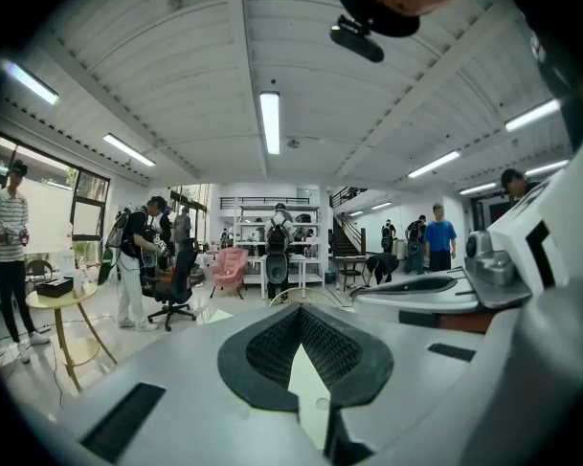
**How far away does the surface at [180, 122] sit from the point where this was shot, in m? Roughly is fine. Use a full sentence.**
Seen from the camera, the surface at [180, 122] lies at a depth of 1.59 meters.

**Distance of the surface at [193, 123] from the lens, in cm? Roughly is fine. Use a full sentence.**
The z-distance from the camera to the surface at [193, 123] is 169 centimeters.

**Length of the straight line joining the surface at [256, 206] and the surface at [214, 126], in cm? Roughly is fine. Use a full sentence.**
The estimated distance from the surface at [214, 126] to the surface at [256, 206] is 175 centimeters.

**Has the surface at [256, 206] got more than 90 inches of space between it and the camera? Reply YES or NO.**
YES.

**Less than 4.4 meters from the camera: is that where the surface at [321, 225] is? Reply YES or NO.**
YES.

